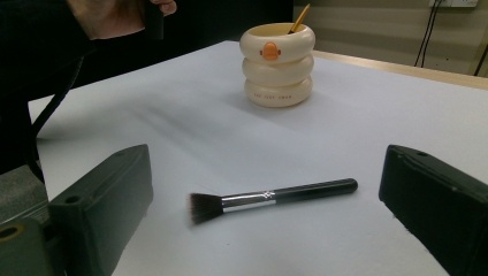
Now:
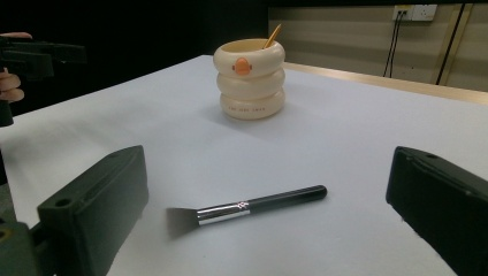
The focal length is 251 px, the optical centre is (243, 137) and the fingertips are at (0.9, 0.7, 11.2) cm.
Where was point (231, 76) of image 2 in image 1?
[258, 61]
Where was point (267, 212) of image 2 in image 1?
[293, 203]
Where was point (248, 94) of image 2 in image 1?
[274, 81]
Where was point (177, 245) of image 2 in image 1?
[200, 231]
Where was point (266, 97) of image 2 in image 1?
[293, 84]
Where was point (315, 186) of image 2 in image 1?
[345, 179]
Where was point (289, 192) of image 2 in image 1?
[317, 184]
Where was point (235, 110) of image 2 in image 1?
[260, 98]
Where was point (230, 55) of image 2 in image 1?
[258, 39]
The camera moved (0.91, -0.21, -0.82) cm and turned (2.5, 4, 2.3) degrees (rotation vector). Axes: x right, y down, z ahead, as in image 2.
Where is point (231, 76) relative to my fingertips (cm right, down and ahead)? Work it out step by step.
Same point in image 1: (258, 61)
Lens distortion: small
With the camera's turn undone = (258, 61) rotated by (-2.5, -4, -2.3) degrees = (238, 73)
Disparity in x = 238 − 231 = 7 px, too small to triangulate
Estimated depth ≈ 33.8 cm
Right of the camera = (x − centre x) × depth ÷ focal length = (231 − 243) × 33.8 ÷ 251 = -1.6 cm
Down from the camera = (y − centre y) × depth ÷ focal length = (76 − 137) × 33.8 ÷ 251 = -8.2 cm
Offset = (right, down, depth) − fingertips = (-1.6, -8.2, 33.8) − (0.9, 0.7, 11.2) = (-2.5, -8.9, 22.6) cm
If I closed now, would that point be between the fingertips? no
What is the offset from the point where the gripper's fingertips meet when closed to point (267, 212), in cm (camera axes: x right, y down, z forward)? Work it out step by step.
Same point in image 1: (293, 203)
Lens distortion: small
With the camera's turn undone = (293, 203) rotated by (-2.5, -4, -2.3) degrees = (278, 212)
Disparity in x = 278 − 267 = 11 px
Pixels from centre = 278 − 243 = 35 px
Depth = (focal length × move right − pixels from centre × move ahead) ÷ disparity = (251 × 0.91 − 35 × (-0.82)) ÷ 11 = (228.41 − (-28.7)) ÷ 11 = 257.11 ÷ 11 = 23.4 cm
Right of the camera = (x − centre x) × depth ÷ focal length = (267 − 243) × 23.4 ÷ 251 = 2.2 cm
Down from the camera = (y − centre y) × depth ÷ focal length = (212 − 137) × 23.4 ÷ 251 = 7.0 cm
Offset = (right, down, depth) − fingertips = (2.2, 7.0, 23.4) − (0.9, 0.7, 11.2) = (1.3, 6.3, 12.2) cm
If I closed now, would that point be between the fingertips? no
